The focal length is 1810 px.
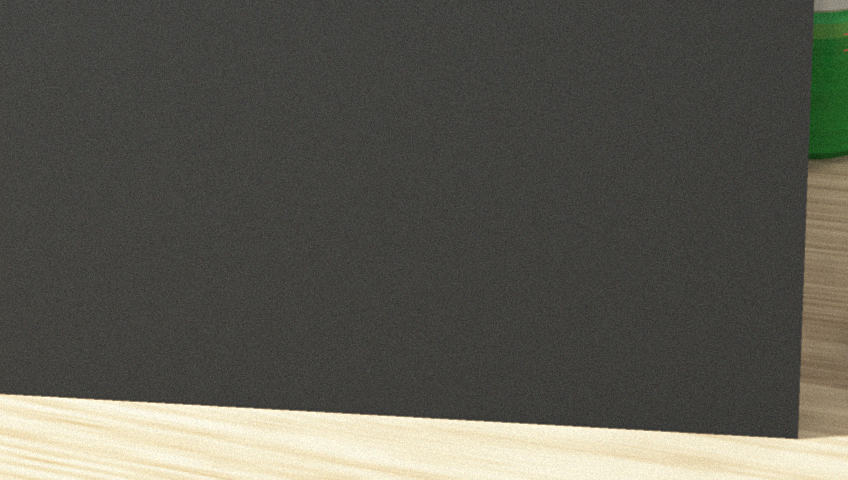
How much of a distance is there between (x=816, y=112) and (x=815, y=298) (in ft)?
0.59

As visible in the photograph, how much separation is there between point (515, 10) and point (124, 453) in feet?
0.85

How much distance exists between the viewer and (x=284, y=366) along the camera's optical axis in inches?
31.72

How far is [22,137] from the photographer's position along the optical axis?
784 millimetres

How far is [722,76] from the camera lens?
710 millimetres

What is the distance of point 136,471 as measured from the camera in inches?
30.45

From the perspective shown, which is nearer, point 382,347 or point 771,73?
point 771,73

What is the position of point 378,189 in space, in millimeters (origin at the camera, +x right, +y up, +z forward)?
(-19, 21, 760)

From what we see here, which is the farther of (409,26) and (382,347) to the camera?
(382,347)

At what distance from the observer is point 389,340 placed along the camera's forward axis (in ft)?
2.59

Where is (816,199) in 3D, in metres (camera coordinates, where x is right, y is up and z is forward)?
(0.217, 0.022, 1.001)

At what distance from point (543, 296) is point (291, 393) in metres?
0.13

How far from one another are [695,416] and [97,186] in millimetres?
276

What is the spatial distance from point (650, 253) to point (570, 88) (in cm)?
7.8

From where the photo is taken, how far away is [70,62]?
76.5cm

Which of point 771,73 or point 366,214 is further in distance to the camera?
point 366,214

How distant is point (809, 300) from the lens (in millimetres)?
888

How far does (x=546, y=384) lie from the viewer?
78.3 centimetres

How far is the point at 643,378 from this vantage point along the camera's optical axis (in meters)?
0.77

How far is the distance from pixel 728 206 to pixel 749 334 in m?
0.06

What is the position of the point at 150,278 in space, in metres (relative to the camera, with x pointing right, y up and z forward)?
(-0.121, -0.017, 0.801)
